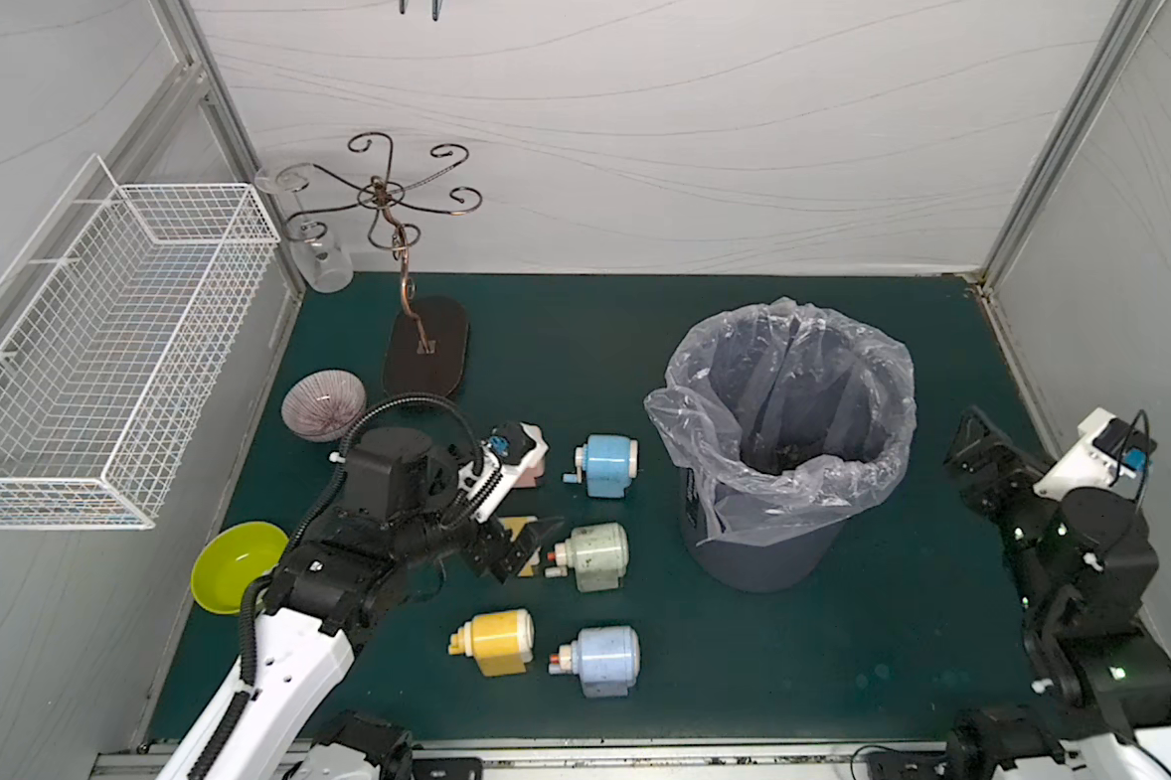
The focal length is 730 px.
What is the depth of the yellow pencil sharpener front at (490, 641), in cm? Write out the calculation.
Endpoints: (446, 641), (533, 641)
True size: about 9.3 cm
Size in pixels = 533 - 446 = 87 px
Depth = focal length * true size / size in pixels = 730 * 9.3 / 87 = 78.0 cm
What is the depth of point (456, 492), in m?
0.647
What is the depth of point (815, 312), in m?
0.810
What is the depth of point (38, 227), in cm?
66.7
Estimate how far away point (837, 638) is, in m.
0.863
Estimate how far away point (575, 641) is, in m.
0.782
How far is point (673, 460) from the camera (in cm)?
73.7
